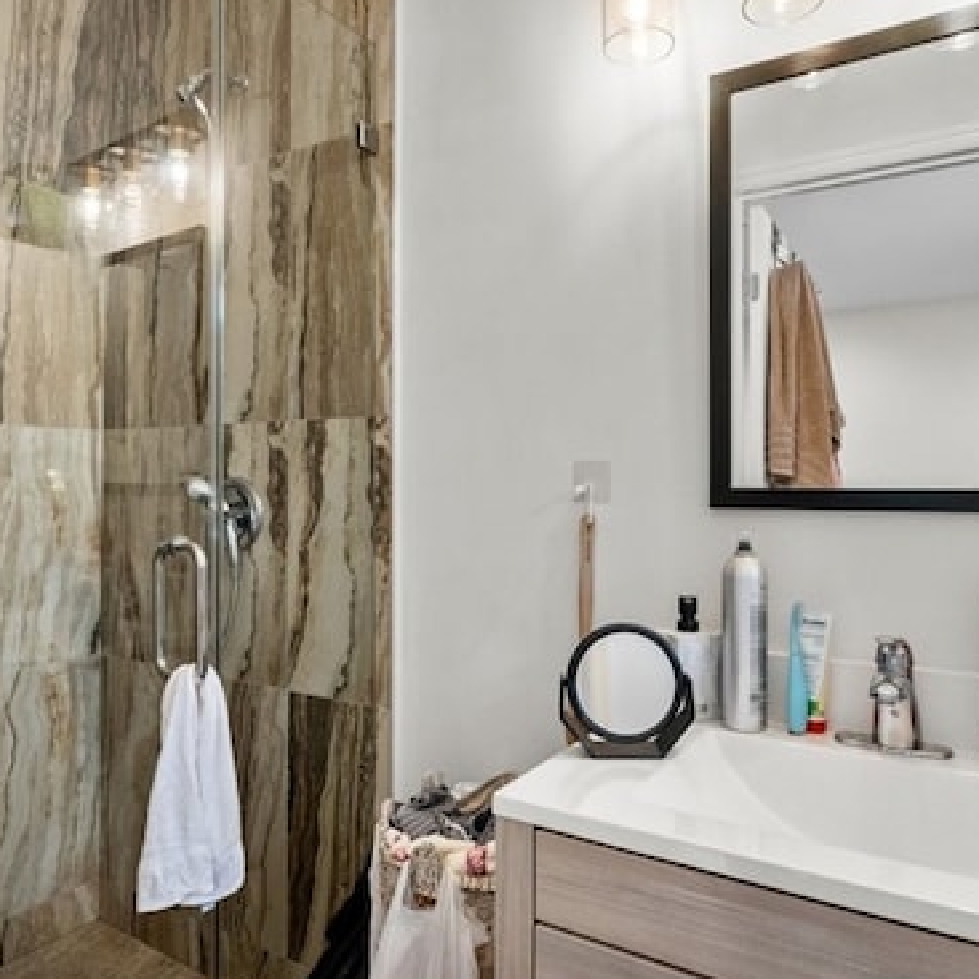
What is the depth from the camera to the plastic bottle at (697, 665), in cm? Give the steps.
Edges: (679, 596), (719, 715)
True span across the view ≈ 19.3 cm
Span in pixels = √((719 - 679)² + (715 - 596)²) = 126 px
Focal length ≈ 820 px
Distance = focal length × true span / span in pixels = 820 × 19.3 / 126 = 125.6 cm
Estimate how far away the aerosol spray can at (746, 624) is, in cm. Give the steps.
Edges: (743, 538), (743, 731)
True span across the view ≈ 28.8 cm
Span in pixels = 731 - 538 = 193 px
Distance = focal length × true span / span in pixels = 820 × 28.8 / 193 = 122.4 cm
